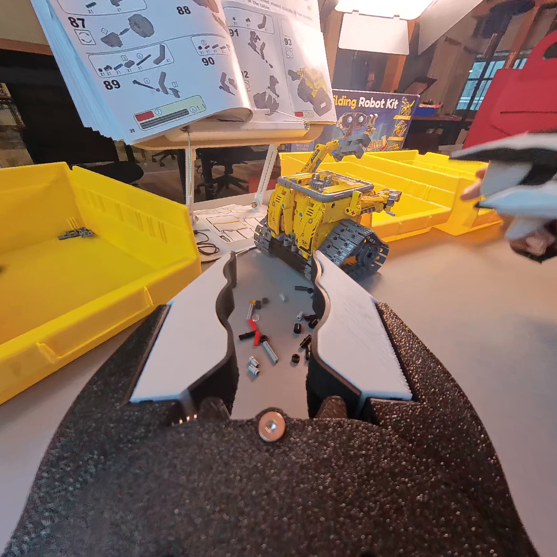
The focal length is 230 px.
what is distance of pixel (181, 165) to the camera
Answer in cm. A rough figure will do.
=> Roughly 179 cm.
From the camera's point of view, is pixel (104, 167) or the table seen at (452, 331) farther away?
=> Pixel (104, 167).
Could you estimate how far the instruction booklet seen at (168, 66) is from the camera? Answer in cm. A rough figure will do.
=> It's 23 cm away.
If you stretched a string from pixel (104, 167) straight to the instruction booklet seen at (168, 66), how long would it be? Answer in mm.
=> 1875 mm or so.
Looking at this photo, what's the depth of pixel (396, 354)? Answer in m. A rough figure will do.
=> 0.07 m or so.
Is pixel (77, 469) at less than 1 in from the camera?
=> No.
